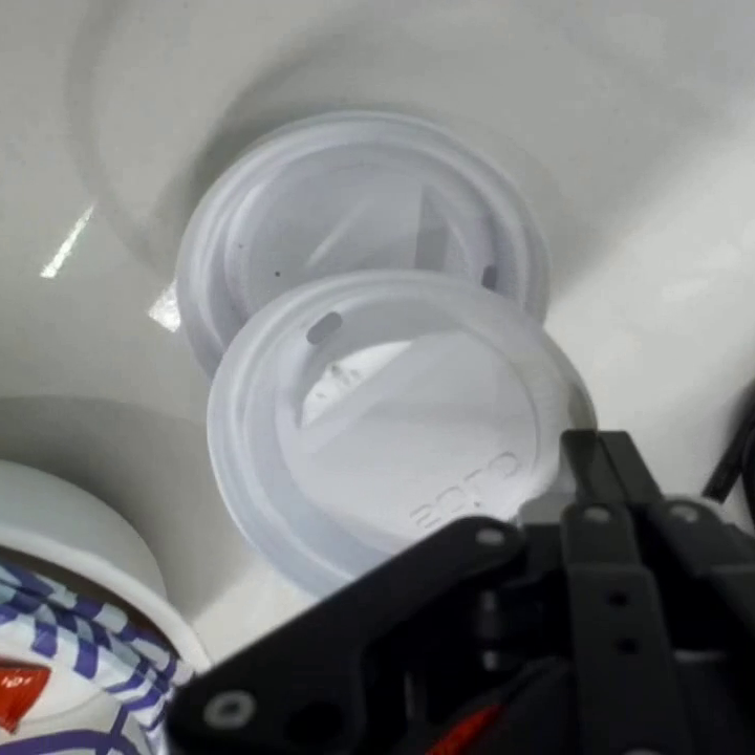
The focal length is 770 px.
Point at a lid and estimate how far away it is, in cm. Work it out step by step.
Location: (400, 396)
Edges: (217, 479), (553, 343)
Apparent size = √((553 − 217)² + (479 − 343)²) = 362 px
Physical size ≈ 8.3 cm
Distance = focal length × physical size ÷ apparent size = 770 × 8.3 ÷ 362 = 17.7 cm
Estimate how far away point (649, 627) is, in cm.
9.2
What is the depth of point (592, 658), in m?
0.09
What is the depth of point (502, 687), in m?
0.12
